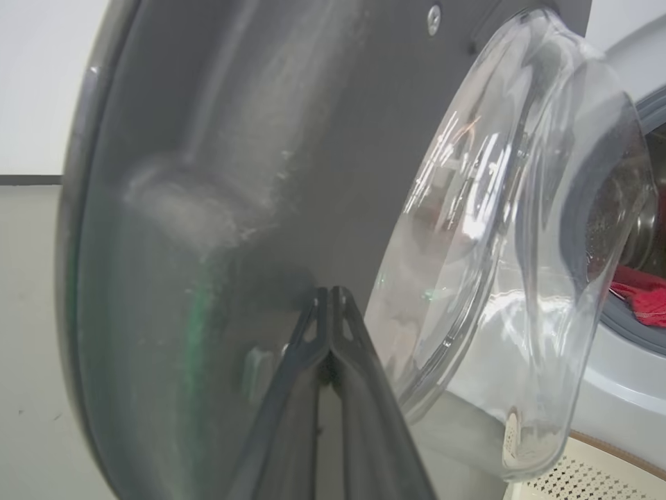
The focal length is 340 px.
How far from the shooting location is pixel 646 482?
1.484 feet

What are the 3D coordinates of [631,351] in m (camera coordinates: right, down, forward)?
(0.397, 0.135, 0.437)

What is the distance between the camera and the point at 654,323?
17.06 inches

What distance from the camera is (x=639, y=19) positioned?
298 mm

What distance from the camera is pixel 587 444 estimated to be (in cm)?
48.4

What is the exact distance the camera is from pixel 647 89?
0.328m

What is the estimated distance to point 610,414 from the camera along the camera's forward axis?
18.35 inches

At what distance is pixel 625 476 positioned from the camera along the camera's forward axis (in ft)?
1.530

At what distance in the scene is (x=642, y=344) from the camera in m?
0.428

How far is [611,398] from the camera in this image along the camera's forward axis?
1.499ft

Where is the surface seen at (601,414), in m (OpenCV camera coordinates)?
(0.386, 0.237, 0.476)
